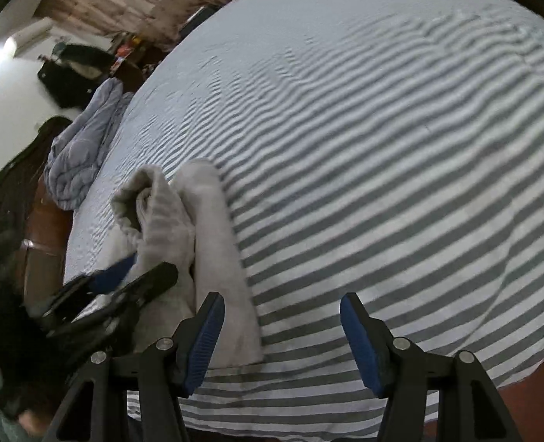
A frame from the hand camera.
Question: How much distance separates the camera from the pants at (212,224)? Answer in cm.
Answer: 22.6 cm

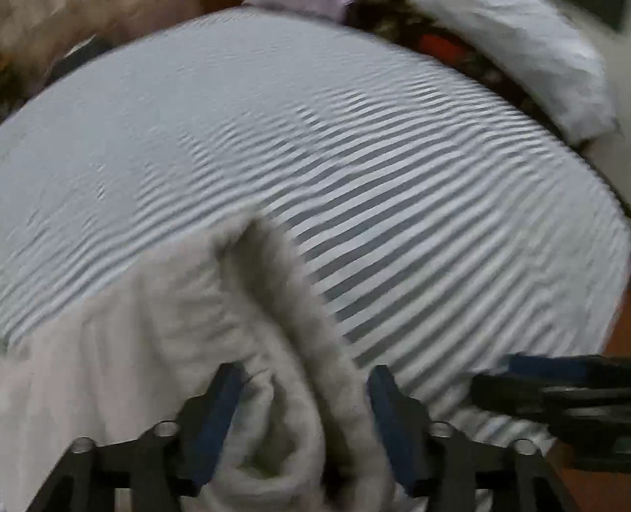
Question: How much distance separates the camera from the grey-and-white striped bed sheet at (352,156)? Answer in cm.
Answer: 32.2 cm

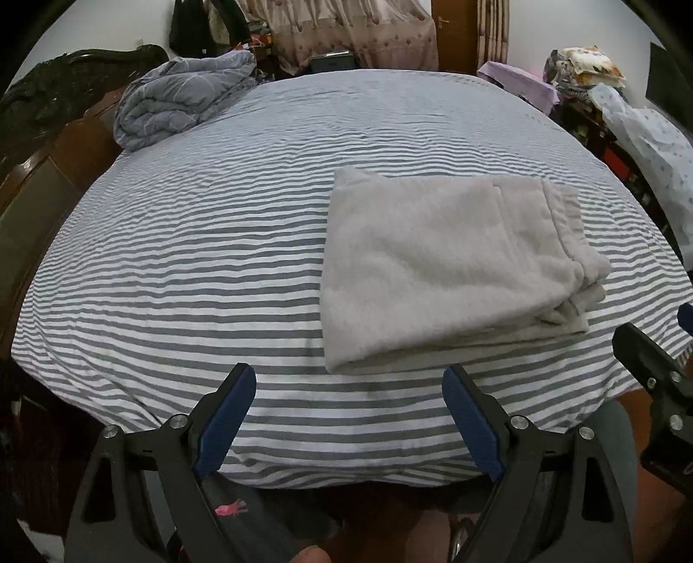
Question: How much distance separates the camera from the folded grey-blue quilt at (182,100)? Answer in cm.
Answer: 65.7 cm

